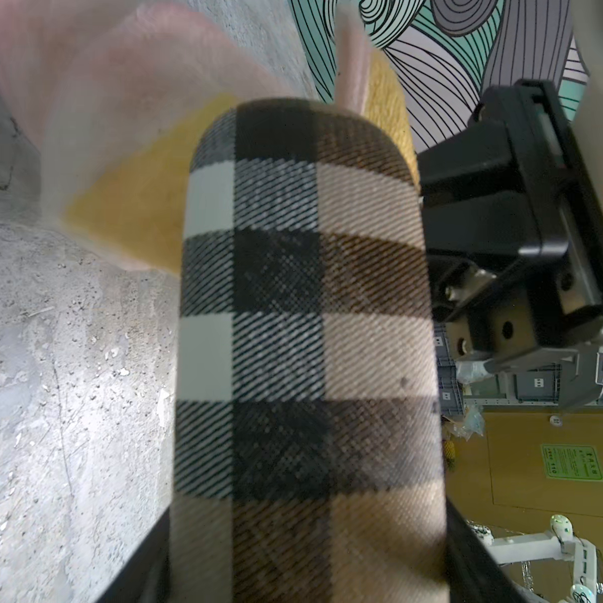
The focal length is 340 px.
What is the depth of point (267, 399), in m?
0.074
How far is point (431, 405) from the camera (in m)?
0.084
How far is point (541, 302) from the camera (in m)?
0.123
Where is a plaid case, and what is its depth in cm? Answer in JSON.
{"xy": [309, 503], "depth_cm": 7.1}
